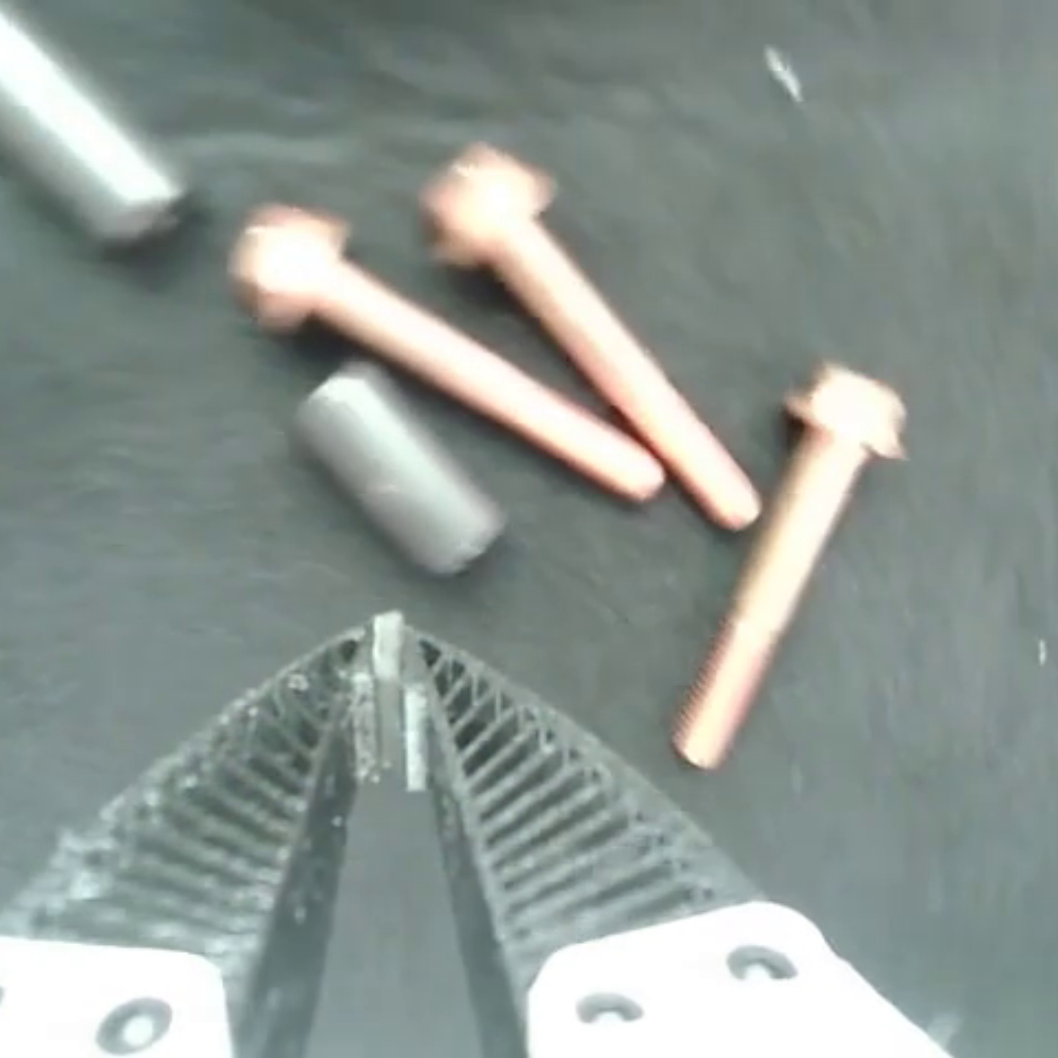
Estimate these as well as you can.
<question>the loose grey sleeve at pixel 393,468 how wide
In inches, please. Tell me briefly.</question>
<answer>The estimated width of the loose grey sleeve at pixel 393,468 is 0.6 in.</answer>
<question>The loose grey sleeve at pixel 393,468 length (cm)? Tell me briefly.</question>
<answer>In real life, the loose grey sleeve at pixel 393,468 is about 3.9 cm long.</answer>
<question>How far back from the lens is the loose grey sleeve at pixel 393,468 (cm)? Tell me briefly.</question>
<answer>Along the camera's viewing axis, the loose grey sleeve at pixel 393,468 is 15.5 cm out.</answer>
